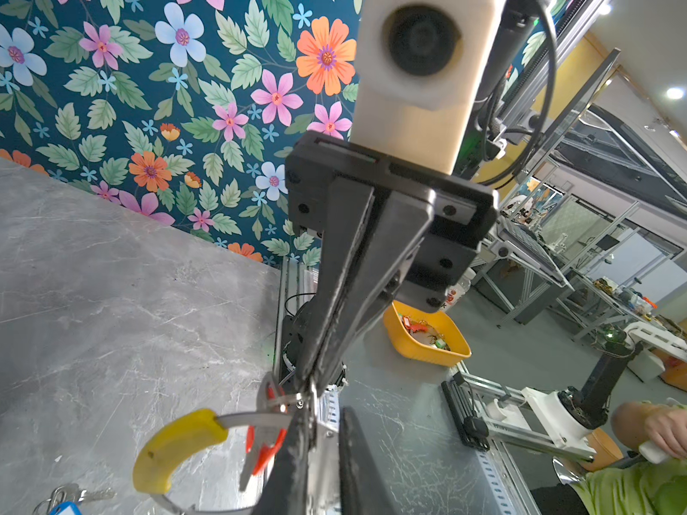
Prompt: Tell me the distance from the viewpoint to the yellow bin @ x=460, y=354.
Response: 30 inches

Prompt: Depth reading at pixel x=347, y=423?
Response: 3 inches

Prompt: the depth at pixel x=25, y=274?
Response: 16 inches

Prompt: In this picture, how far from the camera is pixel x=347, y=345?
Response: 4 inches

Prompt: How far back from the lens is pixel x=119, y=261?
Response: 20 inches

